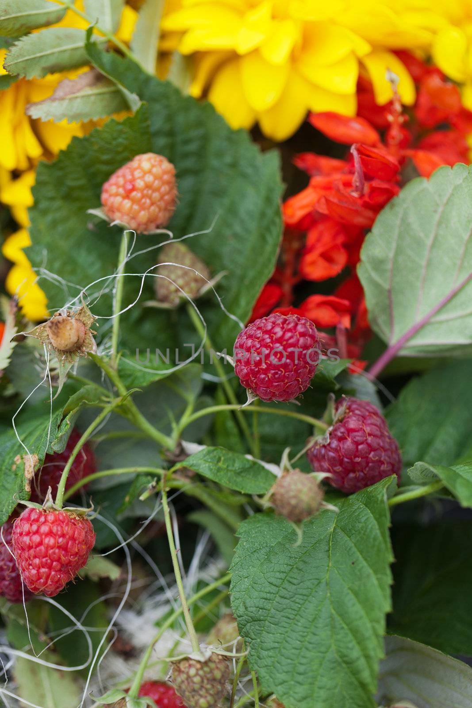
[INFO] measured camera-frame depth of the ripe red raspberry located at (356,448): 20.7 centimeters
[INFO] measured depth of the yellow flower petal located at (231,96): 25.5 centimeters
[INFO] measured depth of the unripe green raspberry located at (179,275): 23.9 centimeters
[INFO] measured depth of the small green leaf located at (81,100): 23.6 centimeters
